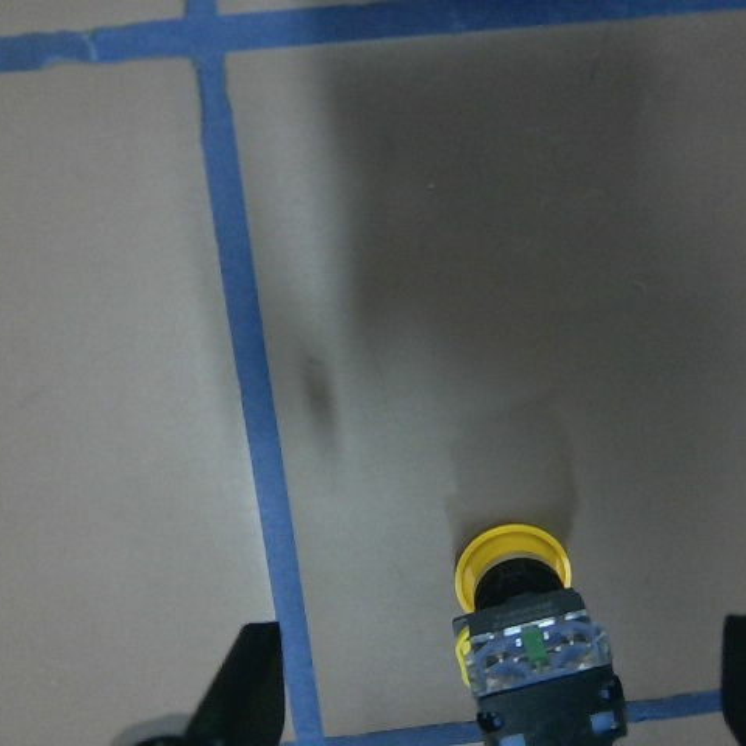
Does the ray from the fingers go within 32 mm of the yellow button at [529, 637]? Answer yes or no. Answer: yes
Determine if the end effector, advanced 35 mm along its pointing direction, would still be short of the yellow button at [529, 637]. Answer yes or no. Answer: no
